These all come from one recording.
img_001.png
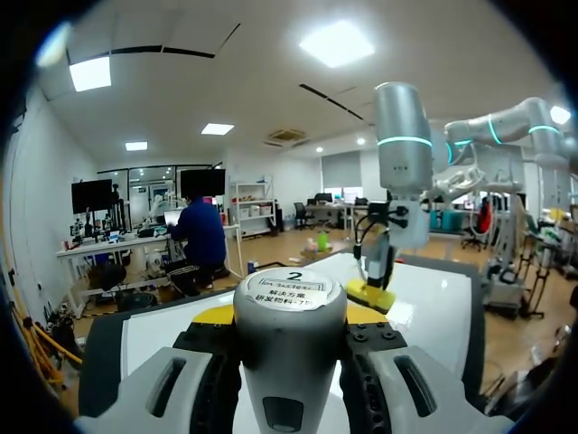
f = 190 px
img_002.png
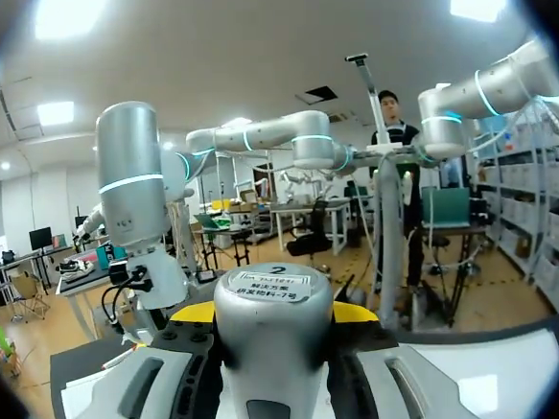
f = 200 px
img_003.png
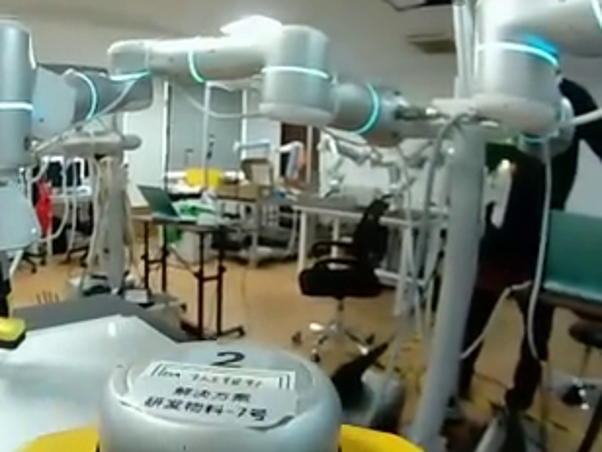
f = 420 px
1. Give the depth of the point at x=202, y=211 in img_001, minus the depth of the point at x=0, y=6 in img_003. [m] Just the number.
-1.08
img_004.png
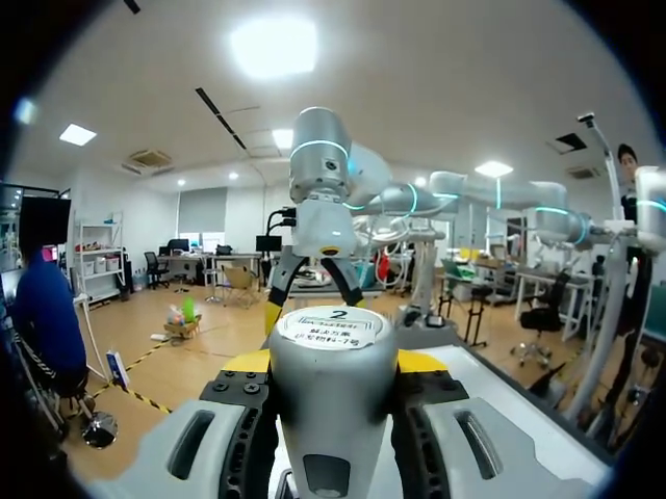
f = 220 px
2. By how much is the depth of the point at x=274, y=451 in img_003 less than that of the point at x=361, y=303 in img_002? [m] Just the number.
1.11
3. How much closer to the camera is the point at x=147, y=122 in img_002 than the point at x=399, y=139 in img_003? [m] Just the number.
0.81
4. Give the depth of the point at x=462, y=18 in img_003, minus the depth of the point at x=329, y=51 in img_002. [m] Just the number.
-0.83
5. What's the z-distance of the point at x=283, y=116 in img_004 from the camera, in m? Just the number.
2.23
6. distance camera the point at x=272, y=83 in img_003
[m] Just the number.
0.71
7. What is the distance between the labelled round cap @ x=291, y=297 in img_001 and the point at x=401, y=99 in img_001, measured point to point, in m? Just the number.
0.32
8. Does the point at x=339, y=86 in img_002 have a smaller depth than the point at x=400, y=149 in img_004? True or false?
true
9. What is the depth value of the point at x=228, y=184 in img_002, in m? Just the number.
5.20
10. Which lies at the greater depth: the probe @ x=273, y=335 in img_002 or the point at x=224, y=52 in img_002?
point at x=224, y=52 in img_002
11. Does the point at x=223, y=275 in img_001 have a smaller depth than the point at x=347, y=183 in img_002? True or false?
true
